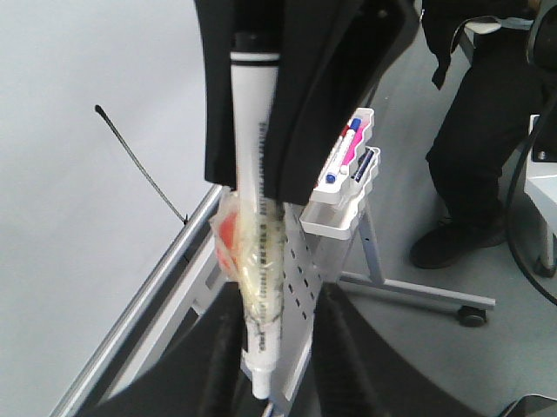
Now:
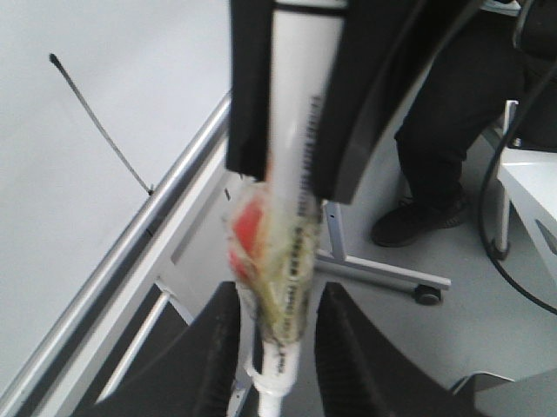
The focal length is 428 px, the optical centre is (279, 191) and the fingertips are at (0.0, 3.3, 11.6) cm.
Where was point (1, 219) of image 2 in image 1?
[55, 250]
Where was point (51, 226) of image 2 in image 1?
[98, 255]
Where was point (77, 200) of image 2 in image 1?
[120, 231]
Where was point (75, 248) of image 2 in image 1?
[118, 276]
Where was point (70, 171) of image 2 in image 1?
[114, 206]
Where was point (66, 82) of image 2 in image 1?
[109, 128]
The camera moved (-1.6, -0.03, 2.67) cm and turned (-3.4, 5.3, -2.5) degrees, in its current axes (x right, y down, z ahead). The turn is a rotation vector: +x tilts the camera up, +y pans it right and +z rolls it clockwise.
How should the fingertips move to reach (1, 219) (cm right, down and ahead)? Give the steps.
In image 1: (55, 250)
Lens distortion: small
Corrected for the turn = (55, 250) rotated by (3.4, -5.3, 2.5) degrees = (1, 216)
Parallax in y = 216 - 219 = -3 px, too small to triangulate
Depth by eye ≈ 27.7 cm
Right of the camera ≈ -17.7 cm
Down from the camera ≈ 1.8 cm
Offset = (right, down, depth) - fingertips = (-17.7, 1.8, 27.7) - (0.0, 3.3, 11.6) = (-17.7, -1.5, 16.1) cm
Between the fingers? no
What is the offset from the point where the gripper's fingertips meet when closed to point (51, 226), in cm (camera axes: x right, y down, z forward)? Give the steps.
In image 1: (98, 255)
Lens distortion: small
Corrected for the turn = (98, 255) rotated by (3.4, -5.3, 2.5) degrees = (48, 222)
Parallax in y = 222 - 226 = -4 px, too small to triangulate
Depth by eye ≈ 31.2 cm
Right of the camera ≈ -16.4 cm
Down from the camera ≈ 2.5 cm
Offset = (right, down, depth) - fingertips = (-16.4, 2.5, 31.2) - (0.0, 3.3, 11.6) = (-16.4, -0.8, 19.6) cm
Between the fingers? no
